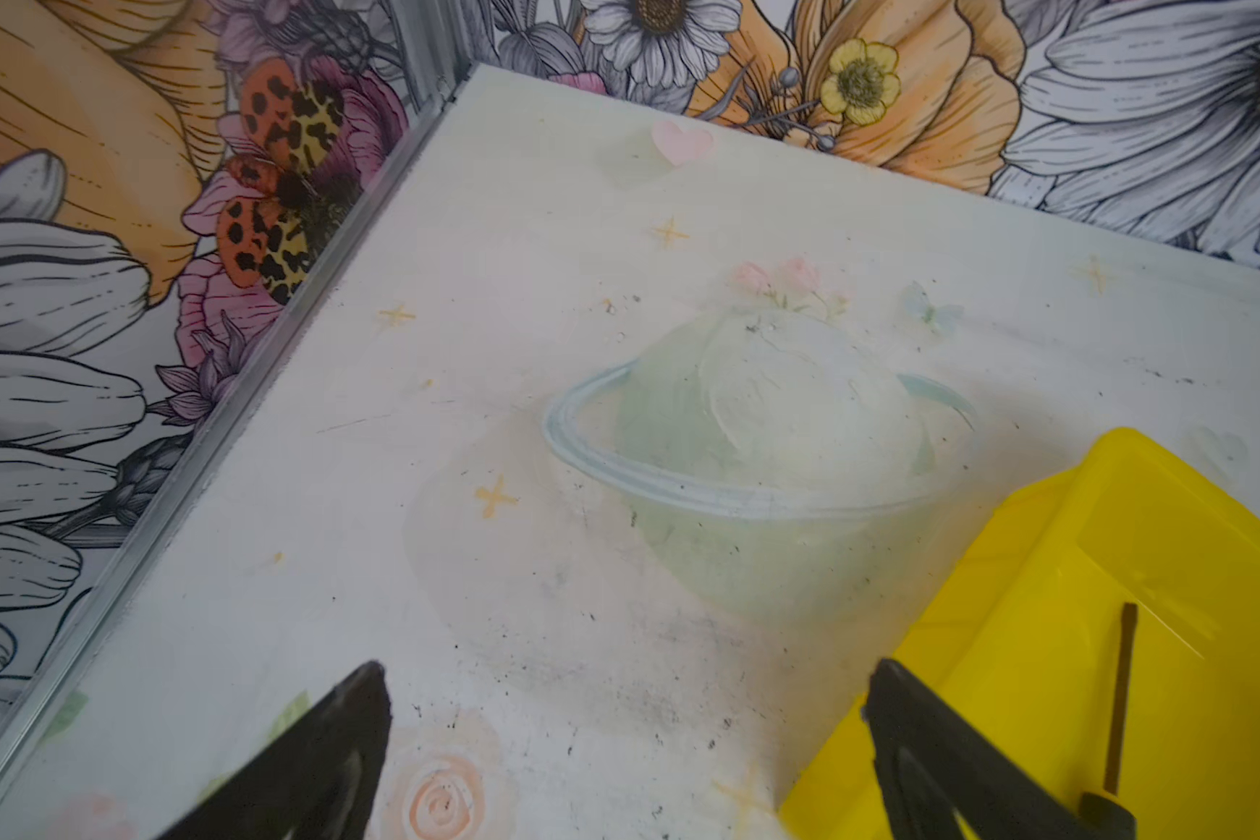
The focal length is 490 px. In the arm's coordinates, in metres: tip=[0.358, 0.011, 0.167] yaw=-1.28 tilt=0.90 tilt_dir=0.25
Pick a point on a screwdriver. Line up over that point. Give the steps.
Screwdriver: pixel (1104, 812)
Spot straight below the gripper: (619, 673)
Offset right in the image: about 0.218 m
Offset up in the image: about -0.054 m
Image right, in the arm's axes = (cos(yaw), sin(yaw)) = (cos(-1.28), sin(-1.28)) = (0.287, -0.958)
Image up, in the arm's axes = (-sin(yaw), cos(yaw)) = (0.958, 0.287)
Move = offset right * image right + offset up * image up = 0.218 * (0.287, -0.958) + (-0.054) * (0.958, 0.287) = (0.011, -0.224) m
New position = tip + move = (0.358, 0.011) + (0.011, -0.224) = (0.369, -0.213) m
Length of the move = sqrt(0.011^2 + (-0.224)^2) = 0.224 m
Lined up before the move (within 0.02 m)? 0.224 >= 0.02, so no
